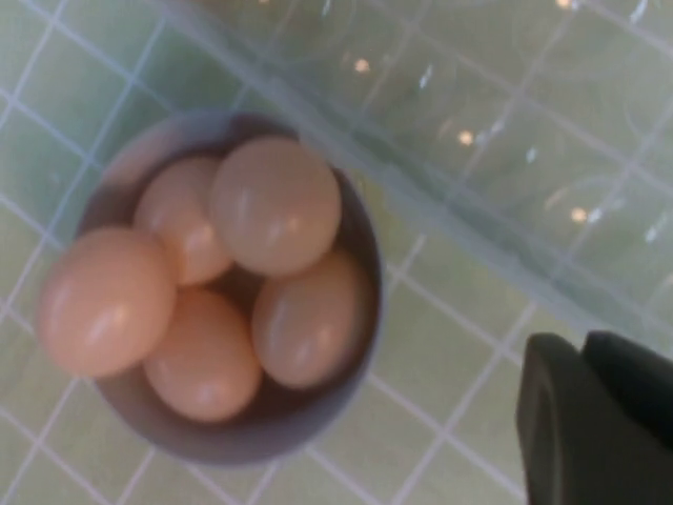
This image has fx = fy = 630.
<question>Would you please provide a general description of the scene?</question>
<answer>A round bowl holding several brownish-orange eggs rests on a pale green tiled surface. Beside it is a transparent object with a straight edge and rounded shapes that catch the light. Dark gripper fingers are visible at the lower right.</answer>
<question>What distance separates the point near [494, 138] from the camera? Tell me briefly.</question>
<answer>24.2 cm, roughly.</answer>
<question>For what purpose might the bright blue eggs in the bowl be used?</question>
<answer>The eggs in the bowl are not bright blue but a brownish-orange colour.</answer>
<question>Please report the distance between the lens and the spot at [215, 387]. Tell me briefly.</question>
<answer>23.0 cm or so.</answer>
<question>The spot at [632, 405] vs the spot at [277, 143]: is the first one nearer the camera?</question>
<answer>Yes</answer>
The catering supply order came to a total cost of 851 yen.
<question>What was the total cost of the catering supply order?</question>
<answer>The total cost of the catering supply order was 851 yen.</answer>
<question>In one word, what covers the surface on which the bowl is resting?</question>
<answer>Tiles</answer>
